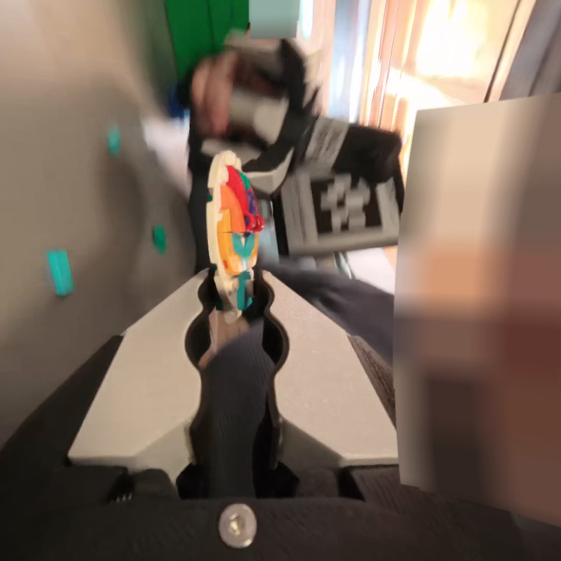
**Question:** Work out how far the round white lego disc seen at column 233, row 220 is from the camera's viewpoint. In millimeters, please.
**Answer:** 122

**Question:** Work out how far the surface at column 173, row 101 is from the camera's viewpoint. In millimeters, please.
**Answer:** 383

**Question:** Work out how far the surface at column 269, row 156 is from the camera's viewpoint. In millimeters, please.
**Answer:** 230

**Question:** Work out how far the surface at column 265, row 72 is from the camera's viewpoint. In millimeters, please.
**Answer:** 234

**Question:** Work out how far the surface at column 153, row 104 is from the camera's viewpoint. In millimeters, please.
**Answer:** 290

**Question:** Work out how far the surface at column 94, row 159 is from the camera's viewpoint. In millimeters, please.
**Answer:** 160

